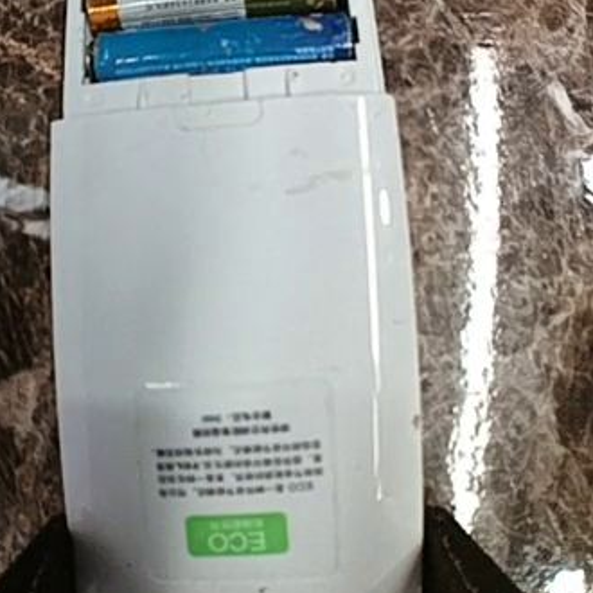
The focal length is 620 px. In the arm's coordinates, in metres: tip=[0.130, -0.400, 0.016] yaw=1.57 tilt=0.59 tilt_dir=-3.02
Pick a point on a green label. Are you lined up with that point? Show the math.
Green label: at (212, 534)
Going straight down, the gripper lands at: (251, 544)
Offset right in the picture ≈ -0.005 m
Offset up in the picture ≈ 0.007 m
Picture right, in the arm's axes = (cos(yaw), sin(yaw)) = (cos(1.57), sin(1.57)) = (0.001, 1.000)
Picture up, in the arm's axes = (-sin(yaw), cos(yaw)) = (-1.000, 0.001)
Move = offset right × picture right + offset up × picture up = -0.005 × (0.001, 1.000) + 0.007 × (-1.000, 0.001) = (-0.007, -0.005) m
New position = tip + move = (0.130, -0.400) + (-0.007, -0.005) = (0.123, -0.405) m
Length of the move = √((-0.007)² + (-0.005)²) = 0.009 m
Lined up (within 0.02 m)? 0.009 < 0.02, so yes
